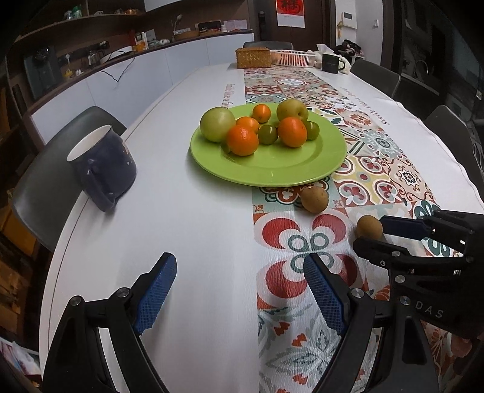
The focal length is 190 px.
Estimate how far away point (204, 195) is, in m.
0.205
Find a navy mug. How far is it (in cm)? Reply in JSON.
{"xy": [103, 164], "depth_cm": 17.5}
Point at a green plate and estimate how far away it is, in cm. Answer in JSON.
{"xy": [274, 165], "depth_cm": 21.4}
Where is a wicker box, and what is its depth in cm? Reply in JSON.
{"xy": [249, 57], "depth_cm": 64.0}
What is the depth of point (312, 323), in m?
0.114
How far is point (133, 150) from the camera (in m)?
0.297
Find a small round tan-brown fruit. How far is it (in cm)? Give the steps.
Location: (315, 198)
Edges: (314, 186), (314, 213)
Apparent size = 213 - 186 = 27 px
Physical size ≈ 2.5 cm
Depth = focal length · physical size / apparent size = 190 · 2.5 / 27 = 17.6 cm
